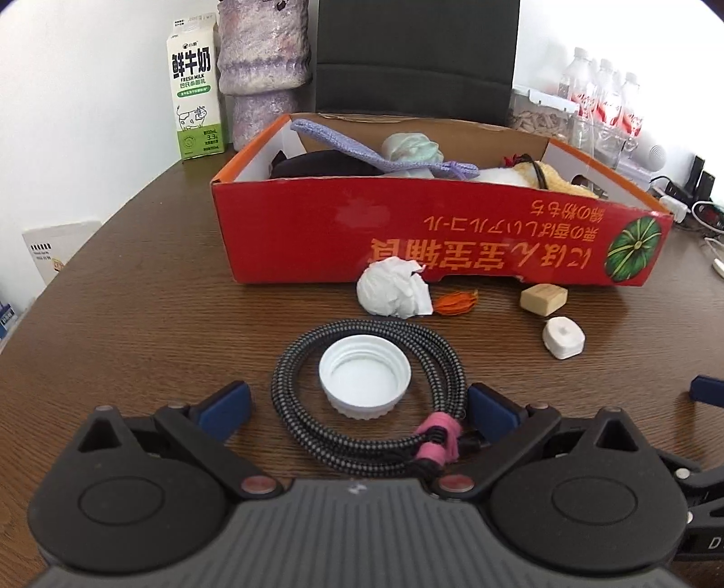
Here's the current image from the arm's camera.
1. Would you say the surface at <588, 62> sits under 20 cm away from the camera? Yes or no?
no
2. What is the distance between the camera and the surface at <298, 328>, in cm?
19.2 cm
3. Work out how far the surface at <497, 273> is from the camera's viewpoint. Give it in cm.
20.4 cm
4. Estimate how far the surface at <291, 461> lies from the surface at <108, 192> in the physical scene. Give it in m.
0.764 m
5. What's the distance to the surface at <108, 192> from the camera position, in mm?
577 mm
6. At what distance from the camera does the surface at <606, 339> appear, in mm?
187 mm
